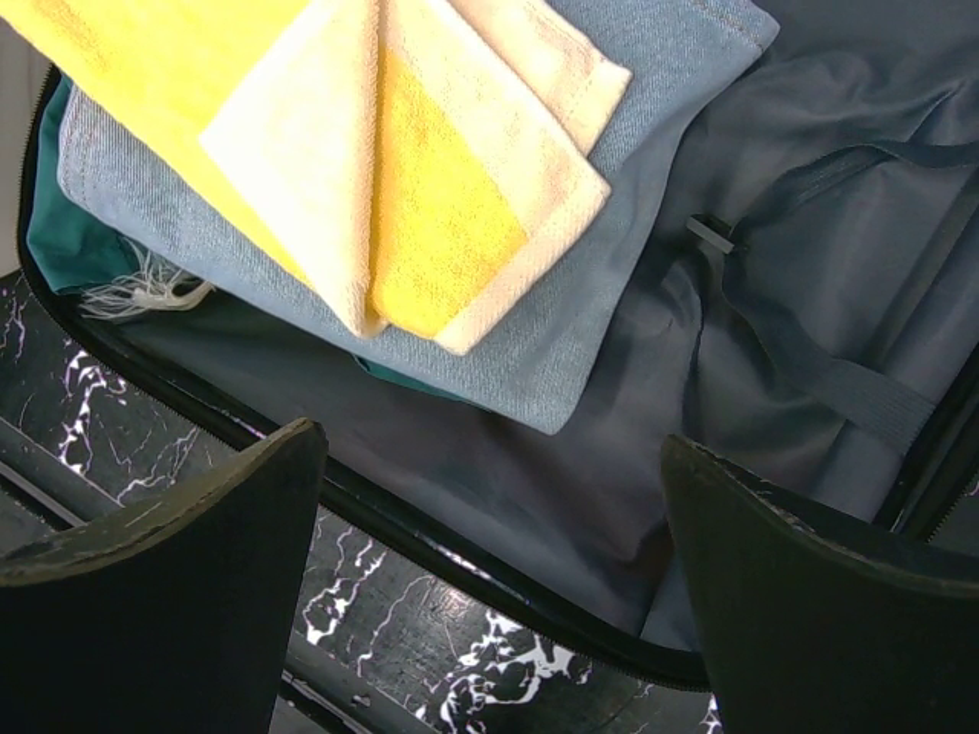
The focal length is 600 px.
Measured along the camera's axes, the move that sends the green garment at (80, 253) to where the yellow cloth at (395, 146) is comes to 0.161 metres right, 0.029 metres up and 0.057 metres back.
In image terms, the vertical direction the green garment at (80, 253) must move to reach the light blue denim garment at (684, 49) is up.
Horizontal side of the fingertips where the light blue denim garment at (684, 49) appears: right
